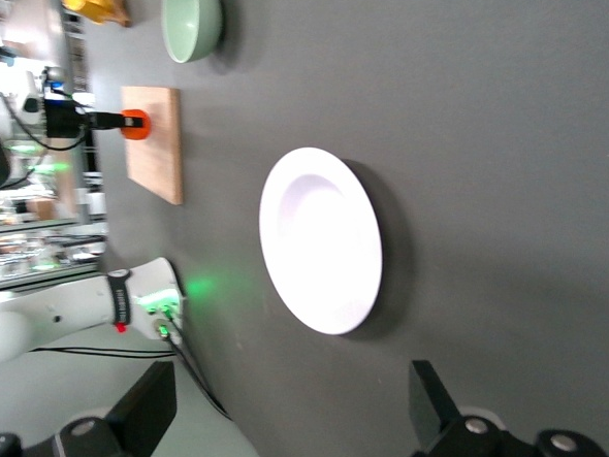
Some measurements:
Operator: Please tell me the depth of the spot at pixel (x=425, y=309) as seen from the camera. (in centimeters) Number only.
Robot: 39.2
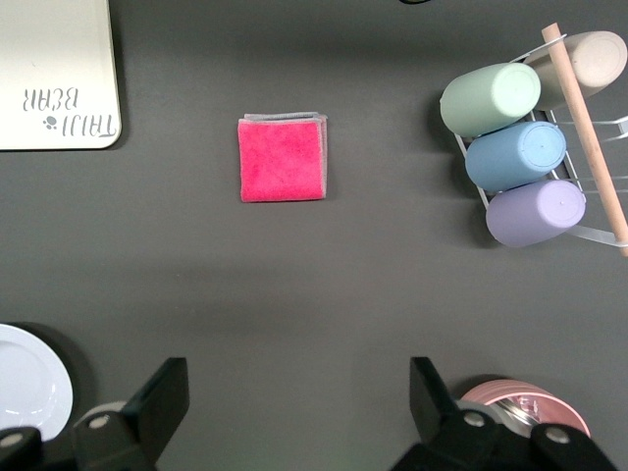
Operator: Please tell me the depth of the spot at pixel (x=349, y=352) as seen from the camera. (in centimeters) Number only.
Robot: 60.2
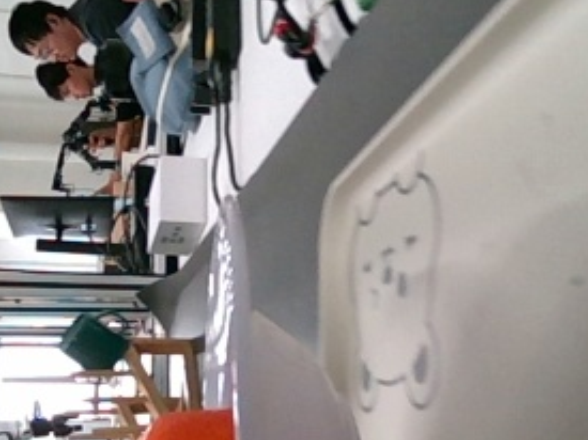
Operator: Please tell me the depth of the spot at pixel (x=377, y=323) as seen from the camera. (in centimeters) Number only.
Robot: 36.4
